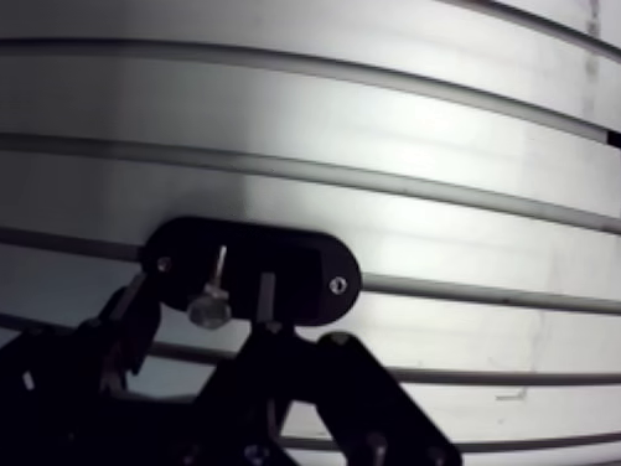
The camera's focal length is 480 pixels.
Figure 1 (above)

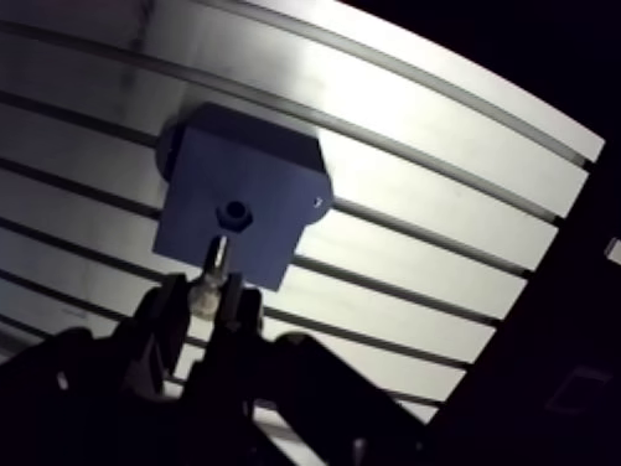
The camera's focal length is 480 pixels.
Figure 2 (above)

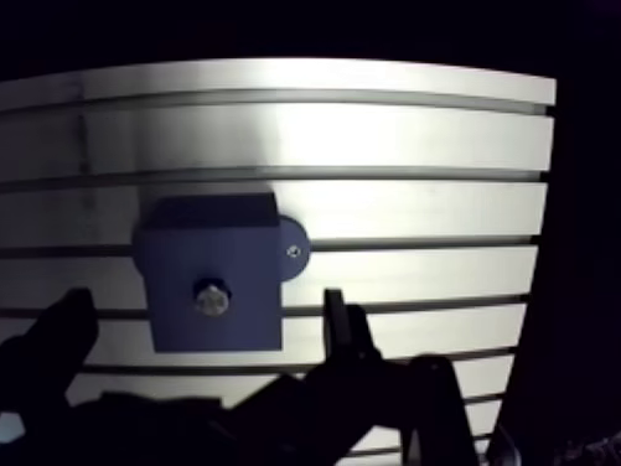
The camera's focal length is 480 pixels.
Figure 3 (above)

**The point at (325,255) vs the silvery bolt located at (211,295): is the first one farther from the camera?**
Yep

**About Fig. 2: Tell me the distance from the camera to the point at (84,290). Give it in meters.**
0.344 m

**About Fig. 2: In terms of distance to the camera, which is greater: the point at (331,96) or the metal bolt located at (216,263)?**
The point at (331,96)

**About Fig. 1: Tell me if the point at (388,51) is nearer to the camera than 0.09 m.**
Nope

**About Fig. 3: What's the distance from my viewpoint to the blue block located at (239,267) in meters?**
0.246 m

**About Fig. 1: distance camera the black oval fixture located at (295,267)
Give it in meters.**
0.218 m

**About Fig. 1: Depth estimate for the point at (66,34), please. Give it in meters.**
0.197 m

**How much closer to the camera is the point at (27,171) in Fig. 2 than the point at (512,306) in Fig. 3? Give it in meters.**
0.053 m

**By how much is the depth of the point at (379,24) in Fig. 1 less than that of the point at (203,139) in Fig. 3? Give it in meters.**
0.081 m

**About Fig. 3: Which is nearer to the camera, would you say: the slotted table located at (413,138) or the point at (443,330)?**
The slotted table located at (413,138)

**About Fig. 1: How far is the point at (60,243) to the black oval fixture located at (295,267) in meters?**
0.124 m

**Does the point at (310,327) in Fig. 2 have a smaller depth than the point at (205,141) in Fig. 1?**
Nope

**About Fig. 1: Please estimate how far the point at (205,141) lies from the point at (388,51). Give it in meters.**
0.097 m

